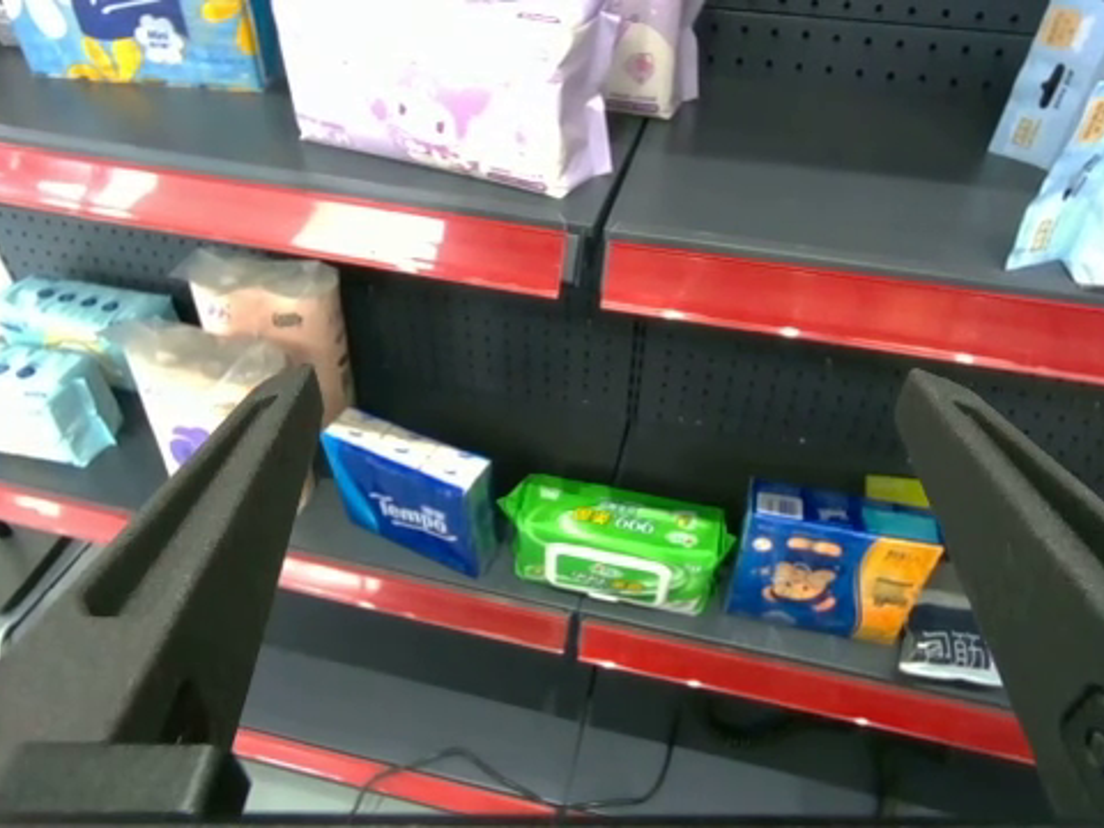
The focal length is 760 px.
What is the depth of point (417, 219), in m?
0.447
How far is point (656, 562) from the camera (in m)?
0.637
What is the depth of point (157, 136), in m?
0.492
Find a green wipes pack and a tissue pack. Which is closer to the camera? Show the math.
Green wipes pack: at (617, 543), depth ≈ 63.9 cm
Tissue pack: at (3, 399), depth ≈ 73.9 cm
Comparison: 63.9 < 73.9
Closer: green wipes pack
